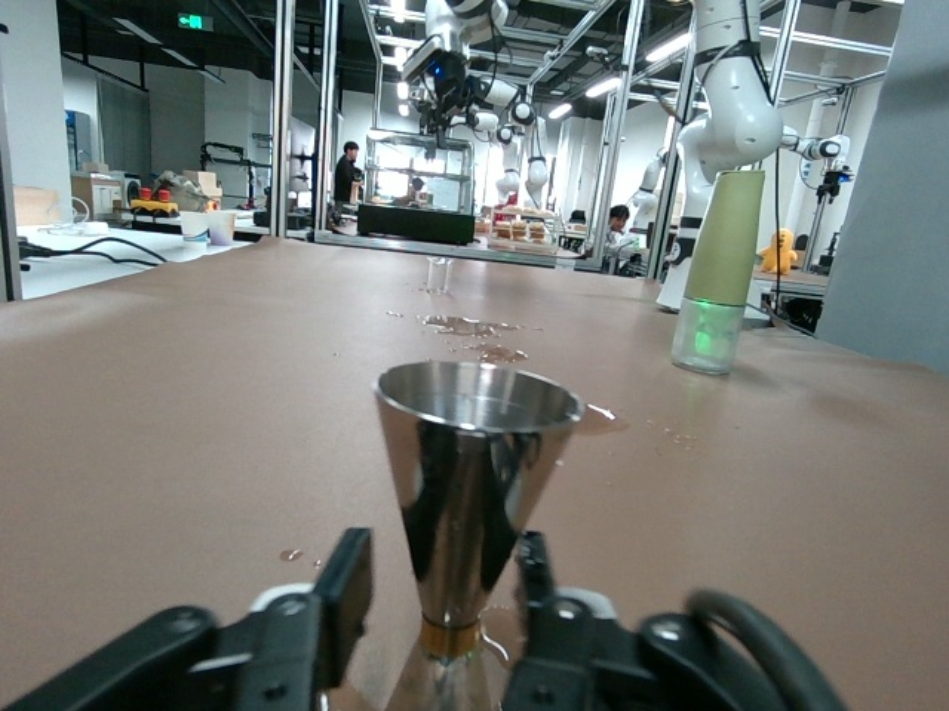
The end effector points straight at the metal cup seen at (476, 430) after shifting 1.0 cm to the right and 5.3 cm up.
